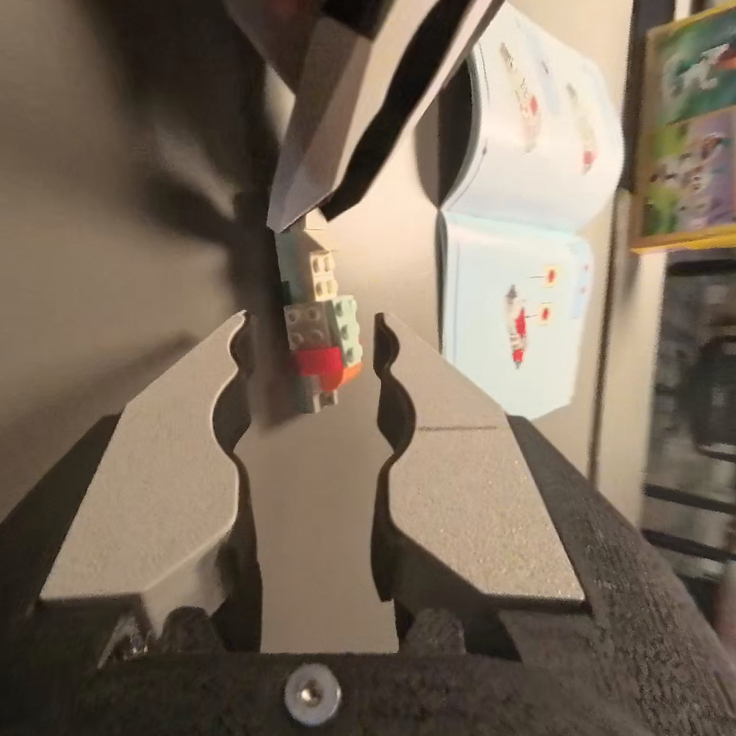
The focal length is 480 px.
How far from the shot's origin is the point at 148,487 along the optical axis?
7.6 centimetres

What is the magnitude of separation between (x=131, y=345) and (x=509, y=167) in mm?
207

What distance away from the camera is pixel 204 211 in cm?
14.8

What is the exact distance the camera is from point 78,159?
0.119 meters

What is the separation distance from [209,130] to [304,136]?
3.9cm

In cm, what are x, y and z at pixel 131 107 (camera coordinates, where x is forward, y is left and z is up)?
(12.9, 6.8, 7.5)

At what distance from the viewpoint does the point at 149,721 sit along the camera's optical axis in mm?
47

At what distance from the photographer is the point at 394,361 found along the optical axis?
0.366 feet

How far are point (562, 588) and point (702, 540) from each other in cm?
621.3

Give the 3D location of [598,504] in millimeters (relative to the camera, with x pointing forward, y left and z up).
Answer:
(81, -35, -21)

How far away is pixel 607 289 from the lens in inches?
17.15

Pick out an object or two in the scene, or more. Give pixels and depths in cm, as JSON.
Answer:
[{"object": "booklet", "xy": [531, 221], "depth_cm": 31.3}, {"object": "model", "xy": [317, 333], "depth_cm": 16.4}]

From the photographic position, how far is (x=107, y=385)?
129mm

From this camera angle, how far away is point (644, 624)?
2.57 inches
